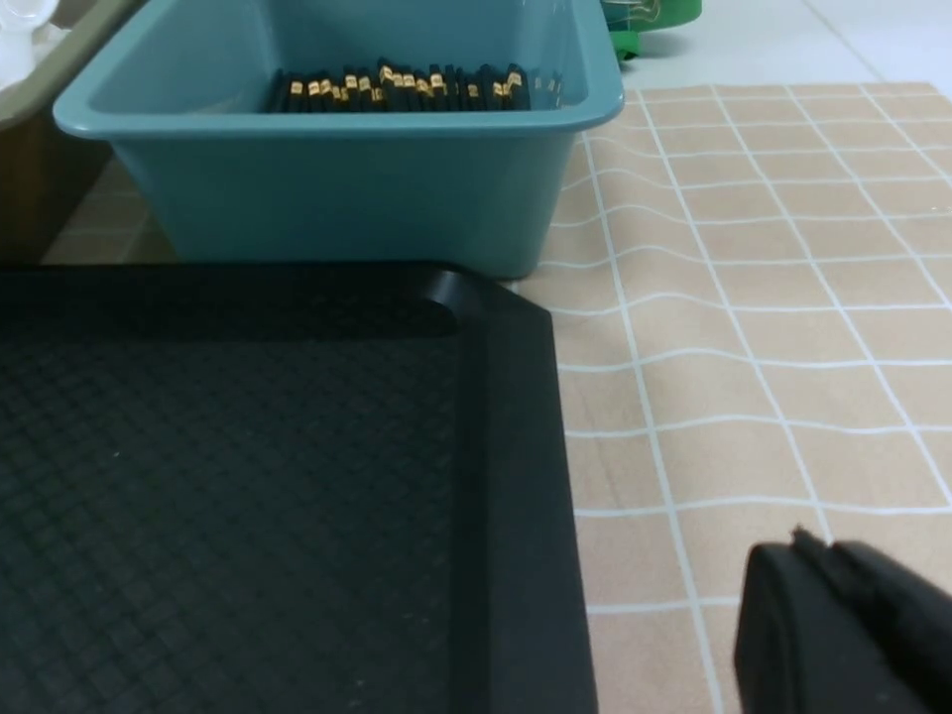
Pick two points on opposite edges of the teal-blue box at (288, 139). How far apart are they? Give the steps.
Actual size ~ 18.8 cm
Opposite edges: (94, 139), (573, 139)
Apparent size = 573 - 94 = 479 px
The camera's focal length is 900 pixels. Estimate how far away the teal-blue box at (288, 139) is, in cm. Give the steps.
Distance from the camera = focal length * actual size / apparent size = 900 * 18.8 / 479 = 35.3 cm
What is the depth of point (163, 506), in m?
0.314
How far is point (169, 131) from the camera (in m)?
0.347
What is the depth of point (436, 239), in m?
0.406
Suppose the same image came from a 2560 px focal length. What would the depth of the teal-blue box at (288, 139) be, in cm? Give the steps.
Distance from the camera = focal length * actual size / apparent size = 2560 * 18.8 / 479 = 100.5 cm
